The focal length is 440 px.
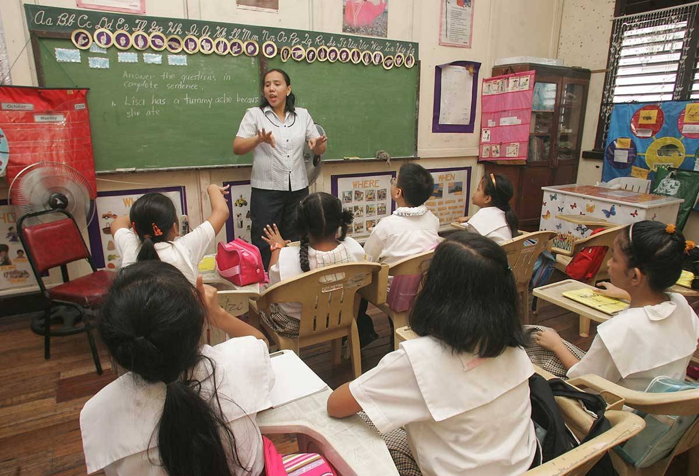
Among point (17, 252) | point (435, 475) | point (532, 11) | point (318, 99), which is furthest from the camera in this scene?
point (532, 11)

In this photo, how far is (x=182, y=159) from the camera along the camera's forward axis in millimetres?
3250

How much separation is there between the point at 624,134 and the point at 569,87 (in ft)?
2.52

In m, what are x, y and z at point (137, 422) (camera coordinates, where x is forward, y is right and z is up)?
(0.79, -0.38, -0.33)

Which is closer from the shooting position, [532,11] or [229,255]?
[229,255]

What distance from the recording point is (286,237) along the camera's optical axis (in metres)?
3.44

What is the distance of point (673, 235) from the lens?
135 centimetres

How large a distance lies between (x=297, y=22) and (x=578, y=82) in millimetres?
3116

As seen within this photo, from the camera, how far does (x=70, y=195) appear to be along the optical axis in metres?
2.59

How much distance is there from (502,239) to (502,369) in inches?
64.5

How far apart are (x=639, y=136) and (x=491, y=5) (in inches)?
78.3

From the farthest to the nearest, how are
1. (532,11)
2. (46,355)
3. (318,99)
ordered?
(532,11) > (318,99) > (46,355)

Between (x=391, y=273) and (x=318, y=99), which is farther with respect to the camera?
(x=318, y=99)

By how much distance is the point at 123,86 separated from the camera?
116 inches

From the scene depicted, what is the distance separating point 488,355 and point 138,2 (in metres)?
3.18

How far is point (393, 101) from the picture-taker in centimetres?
411

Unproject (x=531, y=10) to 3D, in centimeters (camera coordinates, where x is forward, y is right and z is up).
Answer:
(484, 201, 251)

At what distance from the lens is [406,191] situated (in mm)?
2301

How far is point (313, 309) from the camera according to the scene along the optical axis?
1741mm

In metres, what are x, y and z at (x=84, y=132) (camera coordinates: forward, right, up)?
(2.75, -1.66, 0.66)

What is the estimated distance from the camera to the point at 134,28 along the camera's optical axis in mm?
2895

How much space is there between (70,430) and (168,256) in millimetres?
912

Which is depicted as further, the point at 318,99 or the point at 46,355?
the point at 318,99
